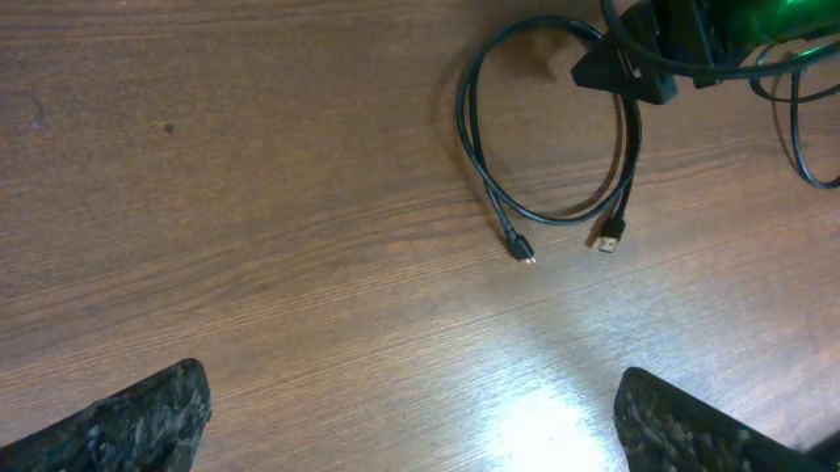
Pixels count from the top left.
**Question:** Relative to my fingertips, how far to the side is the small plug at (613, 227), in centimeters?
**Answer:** 16.7 cm to the right, more or less.

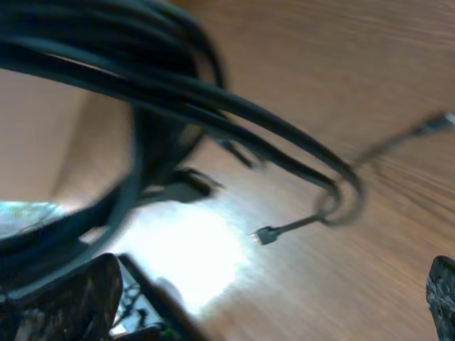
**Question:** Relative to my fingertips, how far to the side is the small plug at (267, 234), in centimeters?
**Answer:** 1.1 cm to the left, more or less.

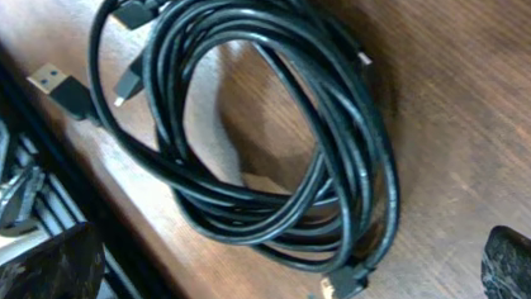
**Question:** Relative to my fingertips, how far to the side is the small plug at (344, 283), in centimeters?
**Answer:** 2.2 cm to the right, more or less.

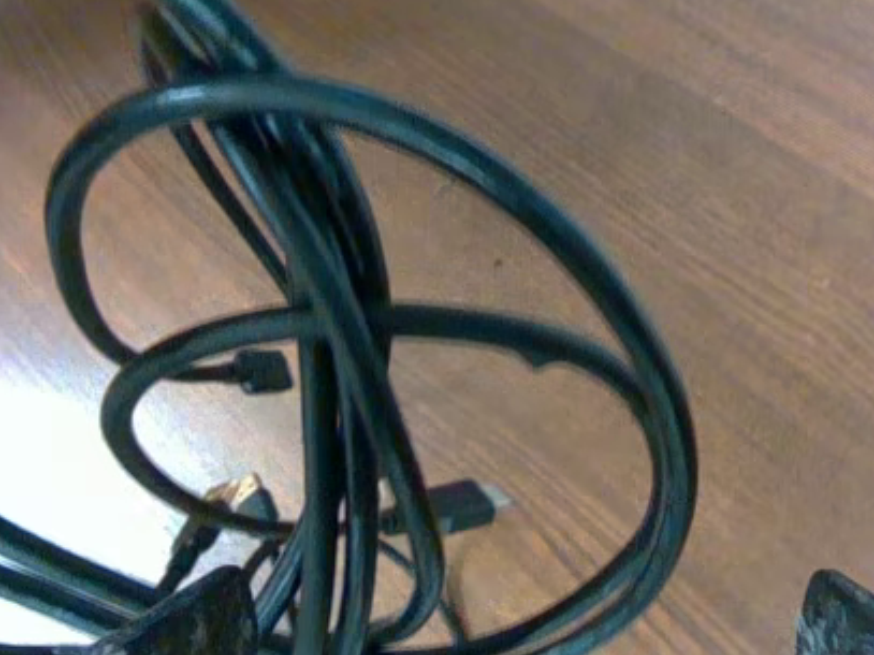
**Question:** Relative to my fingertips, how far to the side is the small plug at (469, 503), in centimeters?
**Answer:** 3.3 cm to the left, more or less.

